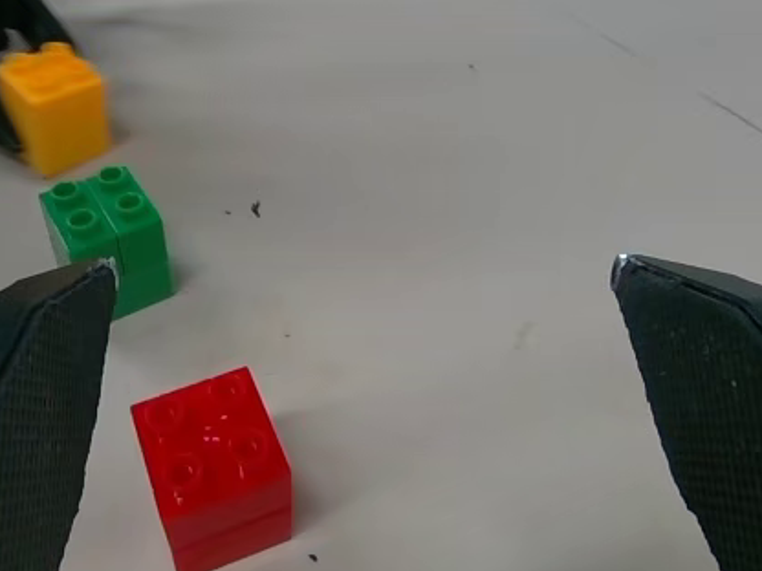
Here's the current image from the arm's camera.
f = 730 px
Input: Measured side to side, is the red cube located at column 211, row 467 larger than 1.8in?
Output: no
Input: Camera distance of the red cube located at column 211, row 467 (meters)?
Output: 0.161
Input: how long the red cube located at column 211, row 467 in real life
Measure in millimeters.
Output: 44
